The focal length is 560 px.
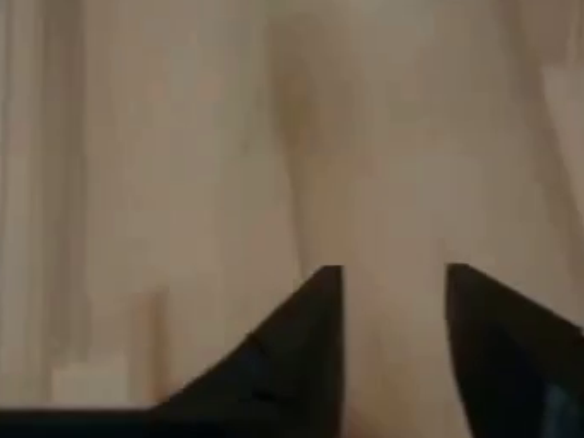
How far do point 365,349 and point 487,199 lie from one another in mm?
95

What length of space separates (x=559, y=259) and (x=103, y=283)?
0.758ft

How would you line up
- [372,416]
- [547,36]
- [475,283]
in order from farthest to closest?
[547,36]
[372,416]
[475,283]

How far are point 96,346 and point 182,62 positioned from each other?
16.2 cm

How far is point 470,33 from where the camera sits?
29.1 centimetres

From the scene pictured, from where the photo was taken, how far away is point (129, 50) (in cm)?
33.0

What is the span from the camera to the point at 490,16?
0.290 metres

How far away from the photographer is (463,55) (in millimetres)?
289

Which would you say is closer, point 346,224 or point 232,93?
point 346,224

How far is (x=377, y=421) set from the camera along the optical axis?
0.259 metres

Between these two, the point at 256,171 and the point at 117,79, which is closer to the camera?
the point at 256,171

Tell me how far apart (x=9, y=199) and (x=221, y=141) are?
0.411ft

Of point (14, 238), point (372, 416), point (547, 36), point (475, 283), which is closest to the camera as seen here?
point (475, 283)

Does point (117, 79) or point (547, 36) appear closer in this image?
point (547, 36)

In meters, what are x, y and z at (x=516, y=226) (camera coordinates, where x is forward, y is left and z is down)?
(0.265, -0.110, 0.004)

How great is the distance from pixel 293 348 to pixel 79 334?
254 millimetres

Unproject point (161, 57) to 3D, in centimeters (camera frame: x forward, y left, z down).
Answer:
(32.5, 7.5, -9.4)

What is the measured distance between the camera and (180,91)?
0.318m

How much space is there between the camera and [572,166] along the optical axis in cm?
26.5

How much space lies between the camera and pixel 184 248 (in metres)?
0.296

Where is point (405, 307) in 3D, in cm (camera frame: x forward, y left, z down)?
(26.7, -5.5, 4.3)

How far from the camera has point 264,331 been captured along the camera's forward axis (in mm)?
77

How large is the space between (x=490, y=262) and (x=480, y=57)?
111 mm
